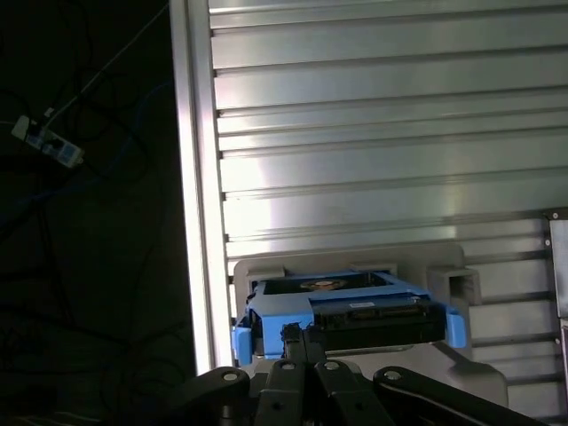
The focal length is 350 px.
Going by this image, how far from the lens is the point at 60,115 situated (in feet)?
3.721

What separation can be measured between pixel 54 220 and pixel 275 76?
1.080 meters

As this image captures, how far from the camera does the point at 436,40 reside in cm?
33.7

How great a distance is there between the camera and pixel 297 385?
0.098m

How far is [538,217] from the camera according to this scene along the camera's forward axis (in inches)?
13.23

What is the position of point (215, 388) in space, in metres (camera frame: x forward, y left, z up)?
(0.102, 0.020, -0.050)

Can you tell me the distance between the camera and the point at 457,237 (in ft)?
1.099

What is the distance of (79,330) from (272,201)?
1083 mm

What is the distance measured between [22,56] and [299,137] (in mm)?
1264

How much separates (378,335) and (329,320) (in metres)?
0.026

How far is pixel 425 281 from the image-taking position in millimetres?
325

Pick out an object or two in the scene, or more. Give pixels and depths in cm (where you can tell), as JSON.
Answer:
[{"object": "ribbed table", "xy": [355, 133], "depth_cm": 33.5}, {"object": "grey holder", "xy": [453, 266]}]

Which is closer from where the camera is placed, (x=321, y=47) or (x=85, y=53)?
(x=321, y=47)

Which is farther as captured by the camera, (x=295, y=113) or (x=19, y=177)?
(x=19, y=177)

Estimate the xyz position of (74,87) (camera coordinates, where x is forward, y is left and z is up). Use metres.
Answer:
(1.141, 0.686, 0.427)

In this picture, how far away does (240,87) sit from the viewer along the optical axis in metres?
0.334

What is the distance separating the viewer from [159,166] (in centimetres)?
114.6

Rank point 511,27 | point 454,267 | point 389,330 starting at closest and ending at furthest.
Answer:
point 389,330 < point 454,267 < point 511,27
